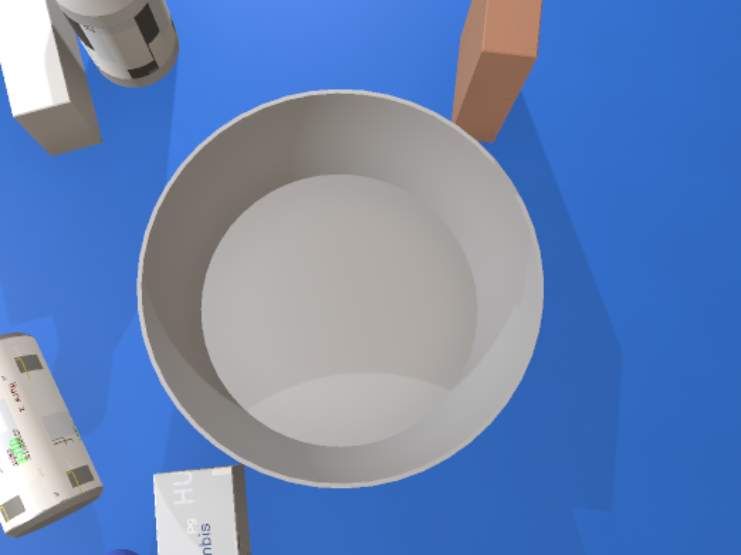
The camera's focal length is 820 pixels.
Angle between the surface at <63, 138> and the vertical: 0°
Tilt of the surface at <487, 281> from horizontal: 72°
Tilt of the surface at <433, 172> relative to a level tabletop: 75°
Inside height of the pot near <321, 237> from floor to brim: 9.4 cm
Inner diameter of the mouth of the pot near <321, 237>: 24.1 cm
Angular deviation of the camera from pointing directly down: 12°
